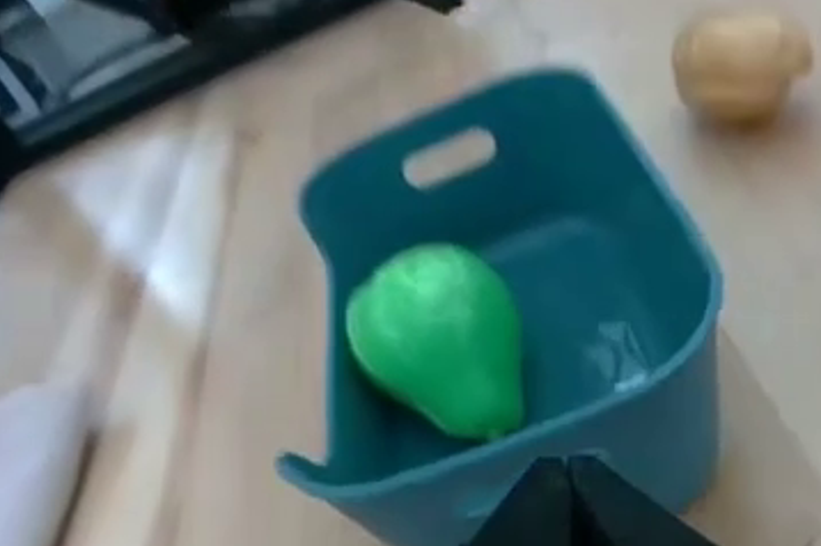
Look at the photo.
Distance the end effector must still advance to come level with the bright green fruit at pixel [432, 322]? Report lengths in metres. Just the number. 0.100
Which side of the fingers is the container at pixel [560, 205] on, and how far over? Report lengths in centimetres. right by 1.5
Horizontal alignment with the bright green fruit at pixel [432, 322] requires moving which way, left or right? left
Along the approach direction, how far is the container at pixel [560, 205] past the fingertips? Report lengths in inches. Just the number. 6.9
